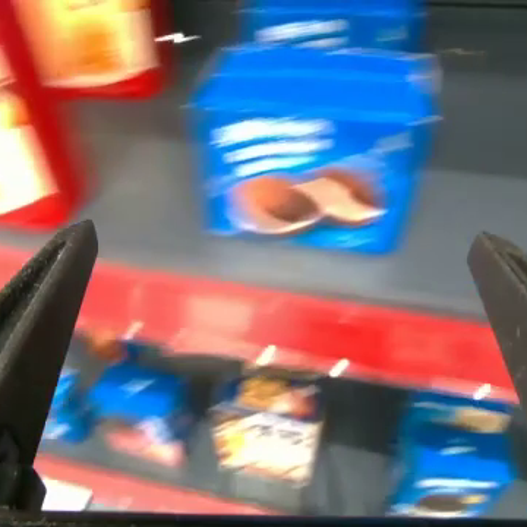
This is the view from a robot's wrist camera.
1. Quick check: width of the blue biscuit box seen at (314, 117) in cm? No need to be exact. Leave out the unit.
12
